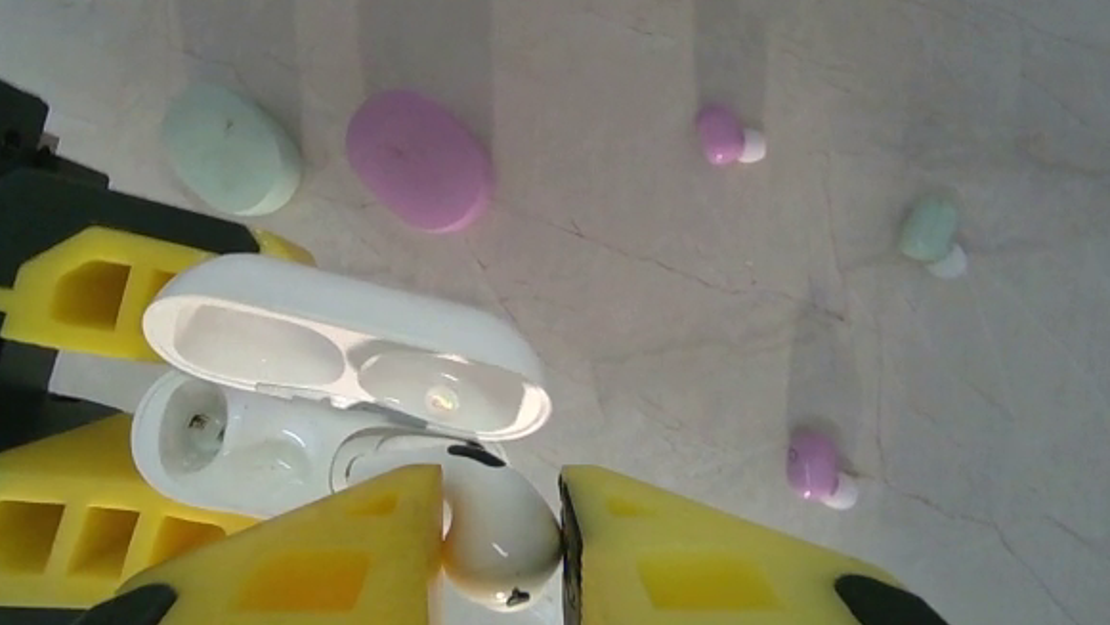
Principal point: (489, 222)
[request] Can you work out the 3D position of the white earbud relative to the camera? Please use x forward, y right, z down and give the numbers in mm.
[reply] (89, 2, 39)
